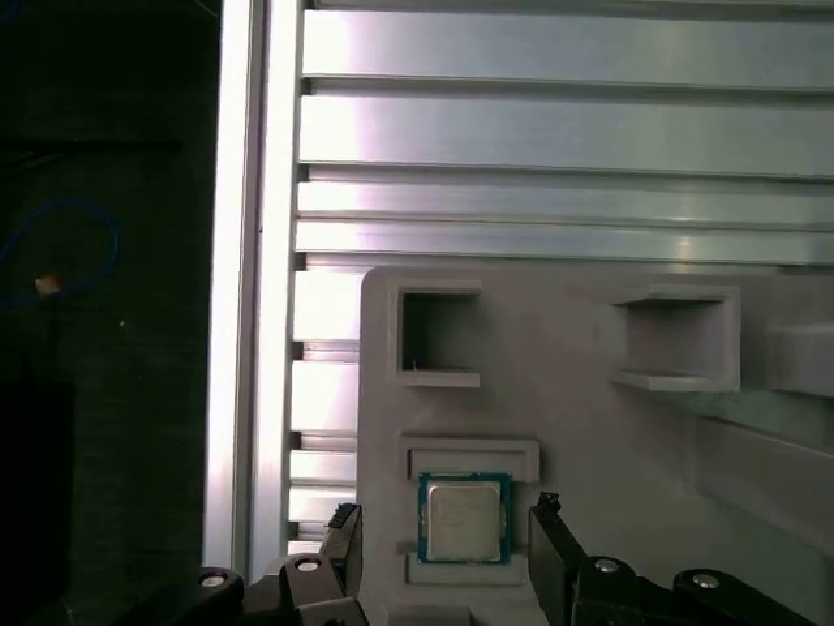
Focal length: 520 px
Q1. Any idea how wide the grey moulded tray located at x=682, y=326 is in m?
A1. 0.046

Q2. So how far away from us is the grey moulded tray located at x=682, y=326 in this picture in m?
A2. 0.212

